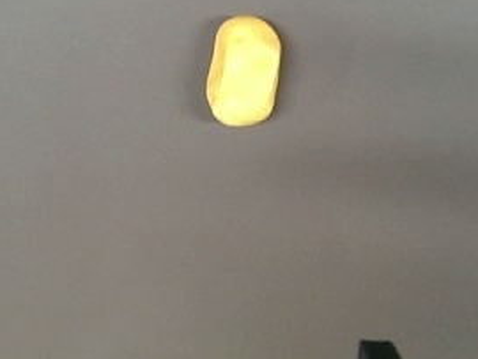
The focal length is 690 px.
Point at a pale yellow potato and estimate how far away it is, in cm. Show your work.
Position in the image: (248, 45)
Endpoints: (236, 126), (251, 16)
Size in the image = sqrt((251 - 236)**2 + (126 - 16)**2) = 111 px
Real size ~ 9.3 cm
Distance from the camera = focal length * real size / size in the image = 690 * 9.3 / 111 = 57.8 cm
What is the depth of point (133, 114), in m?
0.616
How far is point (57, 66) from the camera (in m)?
0.608
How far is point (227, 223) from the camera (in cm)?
63.7
